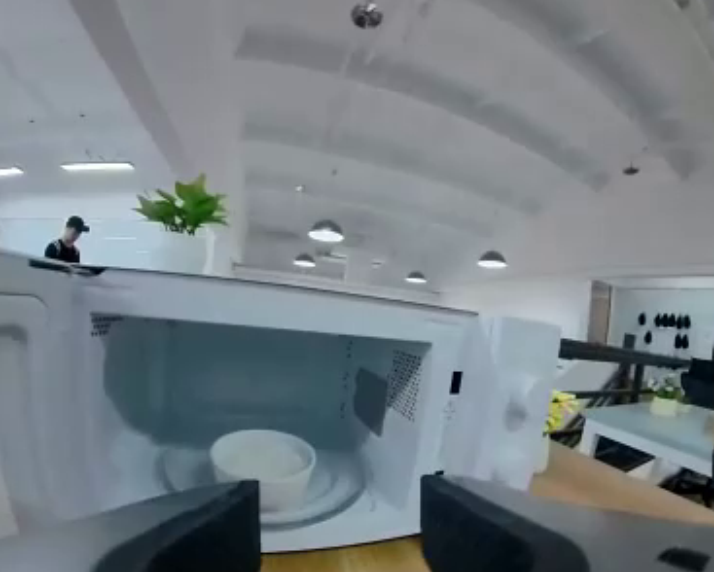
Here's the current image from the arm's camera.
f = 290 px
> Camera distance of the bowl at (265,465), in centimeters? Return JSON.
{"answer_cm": 23.5}
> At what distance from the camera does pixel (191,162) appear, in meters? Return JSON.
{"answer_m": 2.306}
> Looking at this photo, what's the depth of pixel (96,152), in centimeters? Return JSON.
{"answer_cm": 324.5}
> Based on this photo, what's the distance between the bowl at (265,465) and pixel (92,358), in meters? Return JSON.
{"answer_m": 0.178}
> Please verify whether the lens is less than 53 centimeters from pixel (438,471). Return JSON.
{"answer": true}
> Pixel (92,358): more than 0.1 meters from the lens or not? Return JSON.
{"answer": true}
